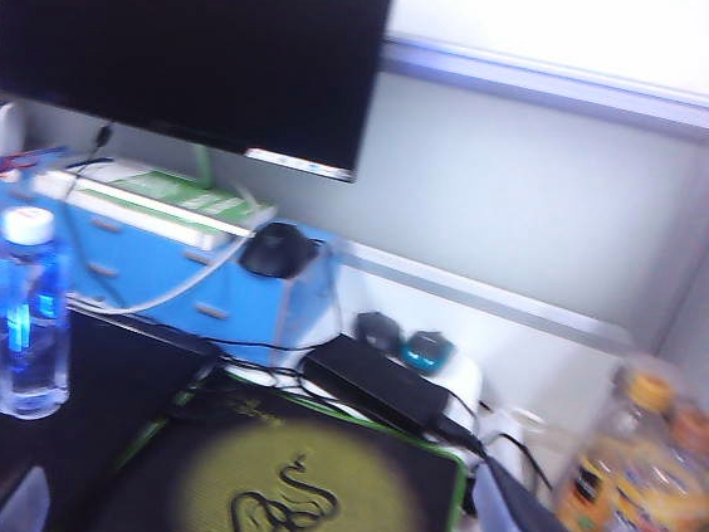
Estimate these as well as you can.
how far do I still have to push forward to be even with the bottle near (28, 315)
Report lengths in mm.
About 292 mm.

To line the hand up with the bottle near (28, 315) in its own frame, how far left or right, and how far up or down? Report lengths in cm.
It's 22.5 cm to the left and 21.2 cm down.

